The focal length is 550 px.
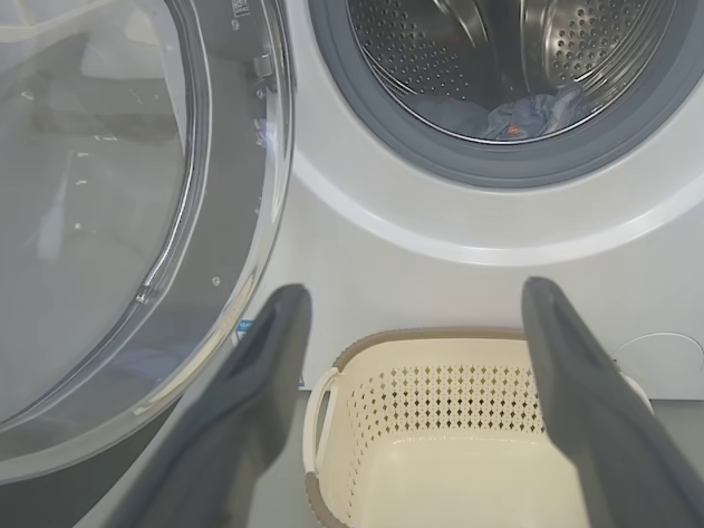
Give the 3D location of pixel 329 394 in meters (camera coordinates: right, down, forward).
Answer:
(-0.018, 0.117, 0.522)

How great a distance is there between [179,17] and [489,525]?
0.497m

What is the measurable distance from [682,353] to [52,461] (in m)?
0.544

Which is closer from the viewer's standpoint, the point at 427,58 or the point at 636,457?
the point at 636,457

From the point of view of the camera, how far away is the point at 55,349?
0.296 meters

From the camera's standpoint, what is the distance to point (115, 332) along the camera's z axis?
0.326 meters

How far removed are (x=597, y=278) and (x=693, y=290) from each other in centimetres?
9.3

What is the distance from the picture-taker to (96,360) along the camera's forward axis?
31.3 centimetres

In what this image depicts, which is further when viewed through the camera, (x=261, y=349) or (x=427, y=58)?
(x=427, y=58)

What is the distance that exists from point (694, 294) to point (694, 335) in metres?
0.055

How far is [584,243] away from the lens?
1.591 ft

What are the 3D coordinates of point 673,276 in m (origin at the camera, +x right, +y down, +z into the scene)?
(0.296, 0.014, 0.479)

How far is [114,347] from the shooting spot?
321 mm

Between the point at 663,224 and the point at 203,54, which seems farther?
the point at 663,224

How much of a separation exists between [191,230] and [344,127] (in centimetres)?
16.8

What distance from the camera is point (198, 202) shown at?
34.9cm

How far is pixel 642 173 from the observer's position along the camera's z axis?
1.447ft

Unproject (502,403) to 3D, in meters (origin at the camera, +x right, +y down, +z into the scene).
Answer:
(0.157, 0.145, 0.578)

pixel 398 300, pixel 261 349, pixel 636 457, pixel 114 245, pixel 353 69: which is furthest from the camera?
pixel 398 300

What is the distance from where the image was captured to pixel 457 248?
512 millimetres

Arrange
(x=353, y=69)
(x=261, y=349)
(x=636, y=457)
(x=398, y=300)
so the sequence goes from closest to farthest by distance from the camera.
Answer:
(x=636, y=457)
(x=261, y=349)
(x=353, y=69)
(x=398, y=300)

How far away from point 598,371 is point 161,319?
11.89 inches

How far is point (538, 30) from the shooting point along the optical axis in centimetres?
63.7
